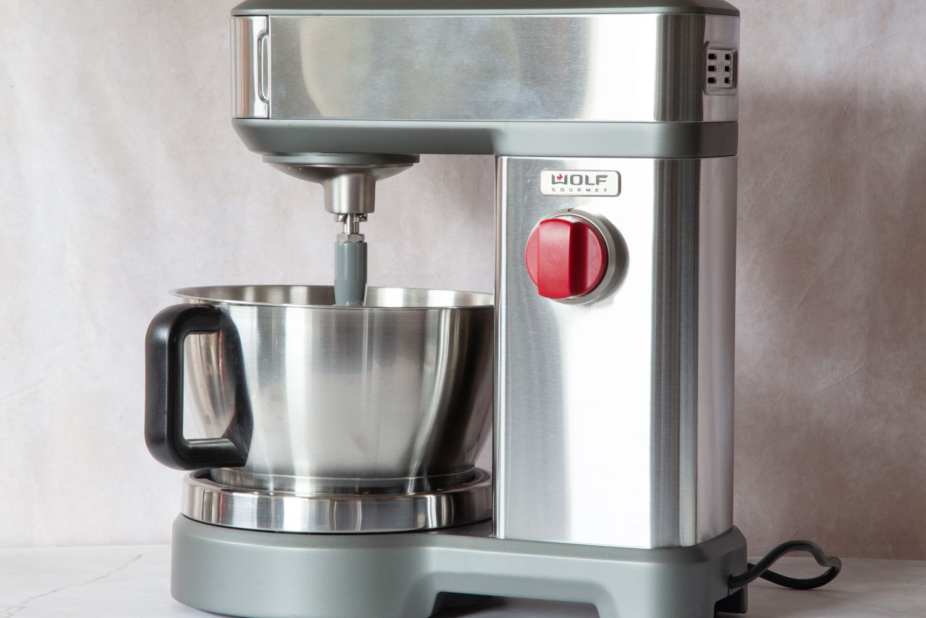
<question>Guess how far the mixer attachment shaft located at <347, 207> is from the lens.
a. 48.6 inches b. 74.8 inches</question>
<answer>a. 48.6 inches</answer>
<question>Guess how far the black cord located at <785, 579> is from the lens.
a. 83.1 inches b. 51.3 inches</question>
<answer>b. 51.3 inches</answer>
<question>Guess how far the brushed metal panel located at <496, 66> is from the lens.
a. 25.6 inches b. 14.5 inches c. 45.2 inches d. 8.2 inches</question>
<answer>c. 45.2 inches</answer>
